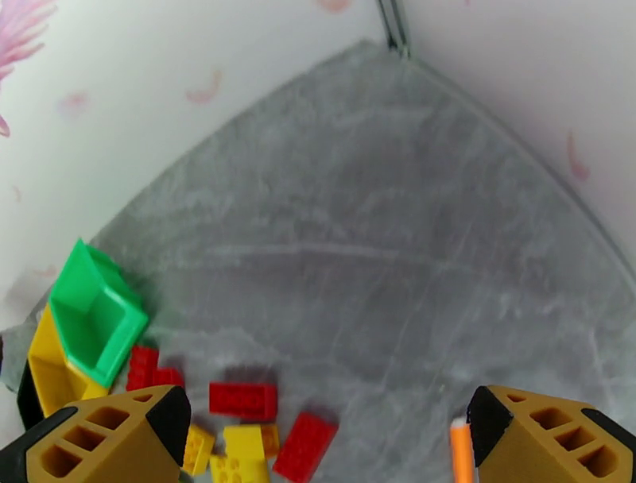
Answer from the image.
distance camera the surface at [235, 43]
39.2 cm

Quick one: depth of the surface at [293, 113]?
43.7 cm

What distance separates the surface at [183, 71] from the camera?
38.7 cm

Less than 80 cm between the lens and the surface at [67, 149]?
yes

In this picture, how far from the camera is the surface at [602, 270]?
22.5 cm

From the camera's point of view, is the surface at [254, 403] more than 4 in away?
yes

